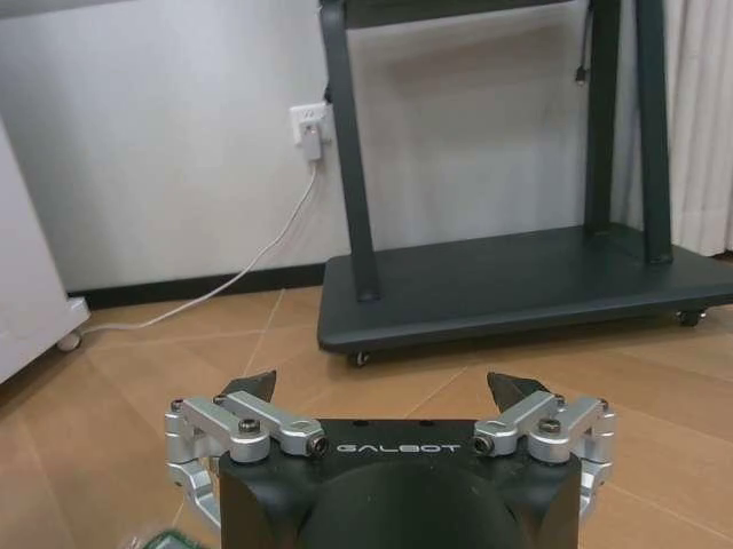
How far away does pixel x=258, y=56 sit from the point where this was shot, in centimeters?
Roughly 97.6 cm from the viewpoint.
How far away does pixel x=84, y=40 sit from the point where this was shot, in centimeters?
Roughly 96.9 cm from the viewpoint.
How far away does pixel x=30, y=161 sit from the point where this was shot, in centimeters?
Roughly 105.8 cm from the viewpoint.
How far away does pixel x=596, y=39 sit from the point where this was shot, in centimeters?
Roughly 85.1 cm from the viewpoint.
